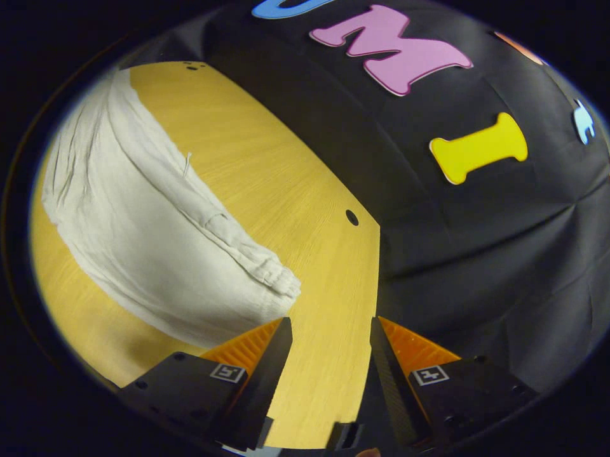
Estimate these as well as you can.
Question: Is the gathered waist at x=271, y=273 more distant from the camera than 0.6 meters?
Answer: no

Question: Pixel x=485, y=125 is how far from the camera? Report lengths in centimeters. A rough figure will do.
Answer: 29 centimeters

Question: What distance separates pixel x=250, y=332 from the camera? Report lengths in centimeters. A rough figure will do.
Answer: 12 centimeters

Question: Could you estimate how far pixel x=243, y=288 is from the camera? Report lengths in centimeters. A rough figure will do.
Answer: 24 centimeters

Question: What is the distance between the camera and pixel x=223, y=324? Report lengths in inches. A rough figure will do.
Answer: 8 inches

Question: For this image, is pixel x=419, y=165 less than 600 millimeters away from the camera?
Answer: yes

